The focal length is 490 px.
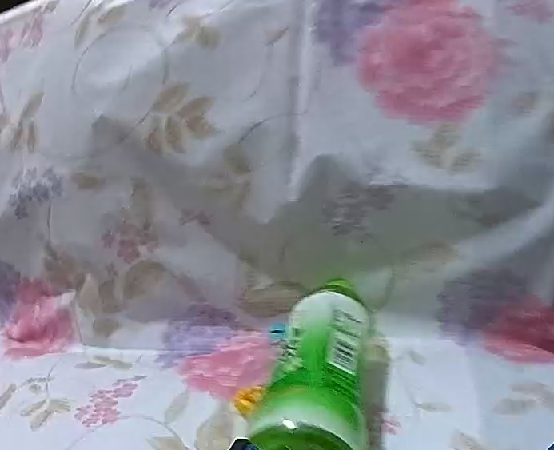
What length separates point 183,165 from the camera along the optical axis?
39.8 cm

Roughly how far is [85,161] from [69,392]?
0.192 metres

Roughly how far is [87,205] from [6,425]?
0.643 ft

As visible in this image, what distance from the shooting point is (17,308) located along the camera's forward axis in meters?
0.498

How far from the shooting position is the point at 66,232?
0.432 meters

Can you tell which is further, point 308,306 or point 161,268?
point 161,268

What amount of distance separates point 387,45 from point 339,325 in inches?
8.40

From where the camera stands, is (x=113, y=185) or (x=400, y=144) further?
(x=113, y=185)

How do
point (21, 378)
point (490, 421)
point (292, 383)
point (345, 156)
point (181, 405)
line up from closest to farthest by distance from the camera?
point (292, 383) → point (490, 421) → point (181, 405) → point (345, 156) → point (21, 378)

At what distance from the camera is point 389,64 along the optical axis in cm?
35.6

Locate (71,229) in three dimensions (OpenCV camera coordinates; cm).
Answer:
(-19.1, -0.3, 43.0)

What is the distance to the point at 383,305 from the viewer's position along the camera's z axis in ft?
1.343

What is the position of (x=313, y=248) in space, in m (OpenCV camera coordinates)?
(0.030, 0.019, 0.405)

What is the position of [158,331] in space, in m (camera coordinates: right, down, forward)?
(-0.115, 0.095, 0.453)

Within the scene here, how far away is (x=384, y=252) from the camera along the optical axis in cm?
39.1

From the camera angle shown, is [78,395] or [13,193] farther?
[13,193]

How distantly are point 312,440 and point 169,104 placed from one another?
11.14 inches

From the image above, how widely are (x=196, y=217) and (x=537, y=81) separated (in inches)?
11.42

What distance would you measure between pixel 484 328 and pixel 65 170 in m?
0.394

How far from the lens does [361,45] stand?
36.1 cm

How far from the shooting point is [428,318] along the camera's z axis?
1.309 ft

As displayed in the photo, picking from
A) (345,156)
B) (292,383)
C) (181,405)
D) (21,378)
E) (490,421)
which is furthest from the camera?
(21,378)

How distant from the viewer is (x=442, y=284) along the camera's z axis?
38.4 centimetres
